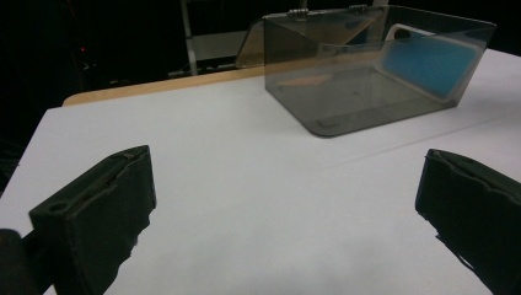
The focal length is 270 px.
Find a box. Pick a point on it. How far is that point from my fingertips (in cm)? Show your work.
Where the fingertips would meet: at (283, 165), depth ≈ 11.4 cm
Box: at (369, 74), depth ≈ 26.2 cm
Ahead = object depth - fingertip depth = 26.2 - 11.4 = 14.8 cm
Right of the fingertips ≈ 9.7 cm
Down from the fingertips ≈ -8.0 cm
Total distance = √(ahead² + right² + down²) = √(14.8² + 9.7² + (-8.0)²) = 19.4 cm
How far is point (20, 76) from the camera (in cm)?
102.9
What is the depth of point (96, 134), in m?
0.31
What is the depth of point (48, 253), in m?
0.05
